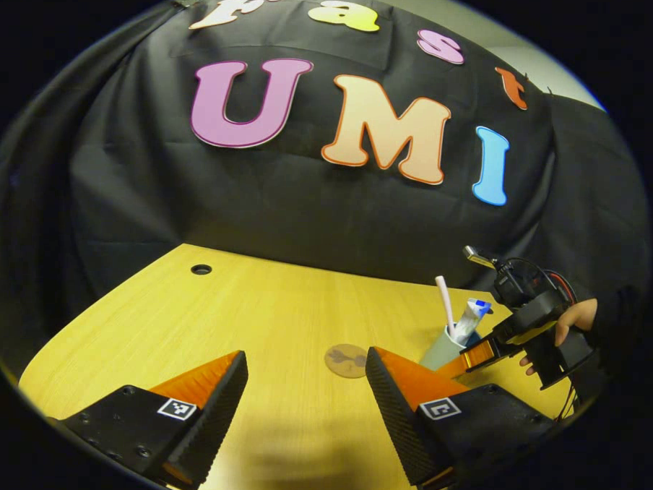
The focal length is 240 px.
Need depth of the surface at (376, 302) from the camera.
About 56.5 cm.
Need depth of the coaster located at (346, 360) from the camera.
About 34.2 cm.
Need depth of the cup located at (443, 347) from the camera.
About 31.7 cm.
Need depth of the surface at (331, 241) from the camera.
About 66.0 cm.
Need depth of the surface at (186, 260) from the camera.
About 52.8 cm.
